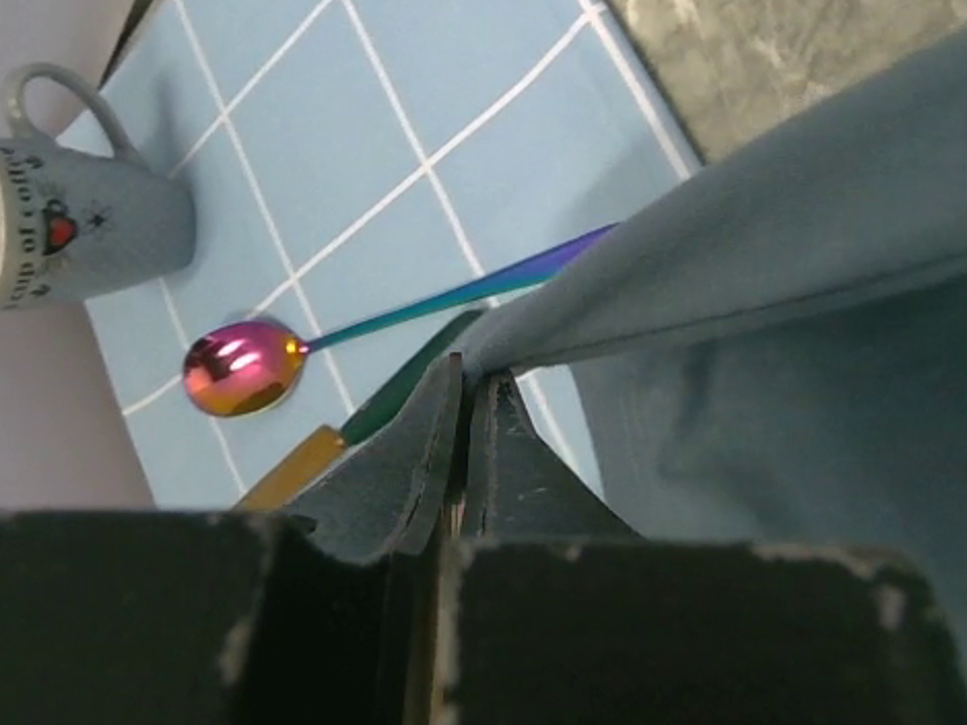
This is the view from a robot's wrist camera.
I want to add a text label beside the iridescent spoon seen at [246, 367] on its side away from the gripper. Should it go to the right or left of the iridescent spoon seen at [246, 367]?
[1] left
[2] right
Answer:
[1]
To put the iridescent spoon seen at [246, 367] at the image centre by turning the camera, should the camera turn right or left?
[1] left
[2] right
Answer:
[1]
